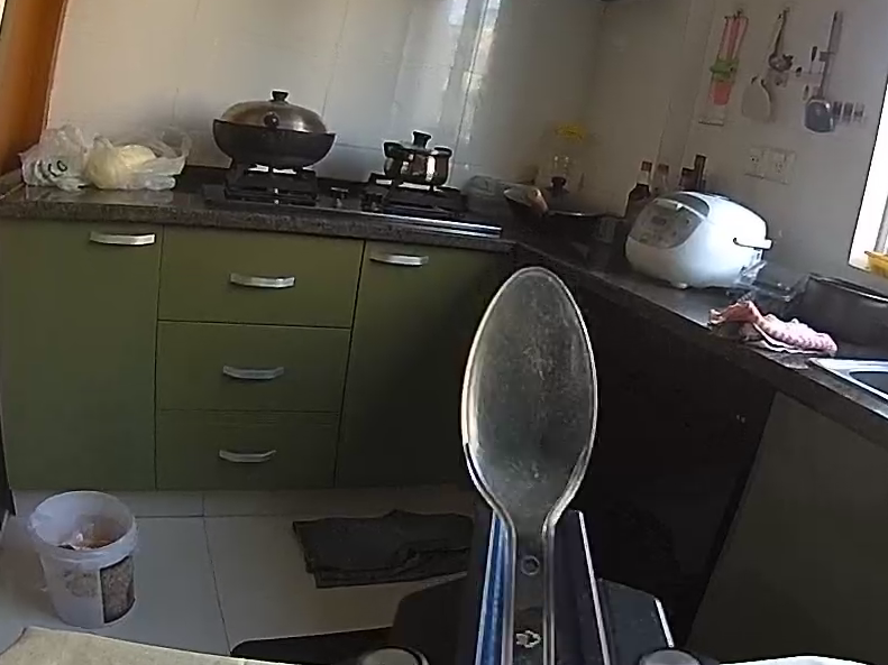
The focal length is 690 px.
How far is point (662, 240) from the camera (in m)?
1.49
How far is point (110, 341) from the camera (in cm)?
134.5
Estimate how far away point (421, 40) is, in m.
1.96
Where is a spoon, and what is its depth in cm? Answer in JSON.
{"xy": [532, 382], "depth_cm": 14.6}
